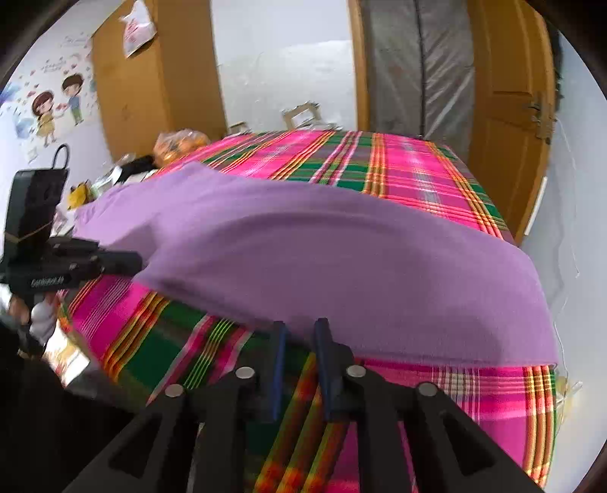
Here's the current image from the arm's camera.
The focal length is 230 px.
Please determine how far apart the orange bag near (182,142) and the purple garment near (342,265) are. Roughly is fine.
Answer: About 110 cm
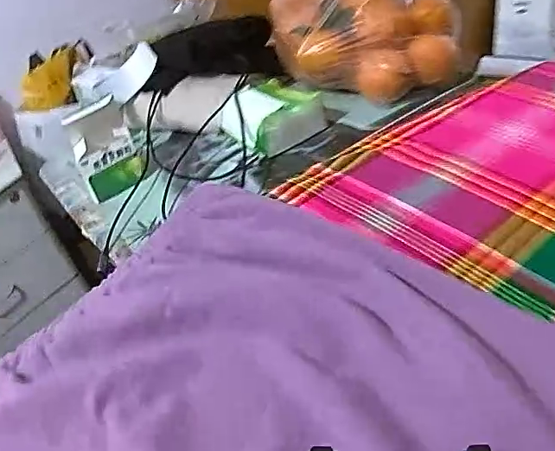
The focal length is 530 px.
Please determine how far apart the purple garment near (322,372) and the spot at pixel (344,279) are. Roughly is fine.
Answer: About 5 cm
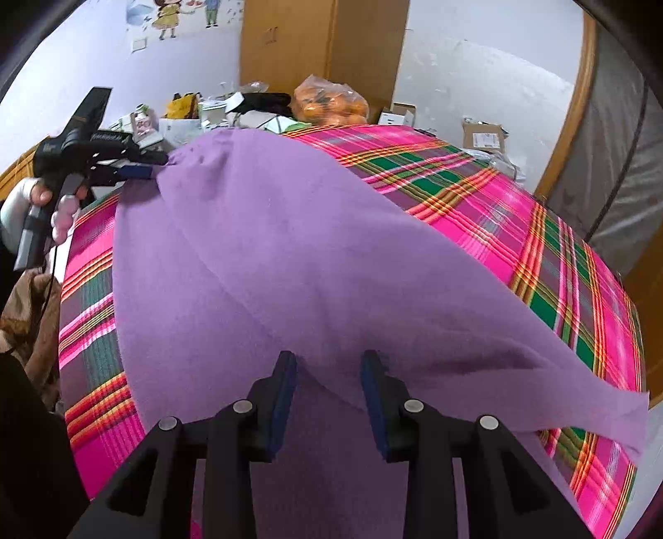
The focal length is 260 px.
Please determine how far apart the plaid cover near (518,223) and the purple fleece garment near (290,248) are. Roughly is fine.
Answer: About 33 cm
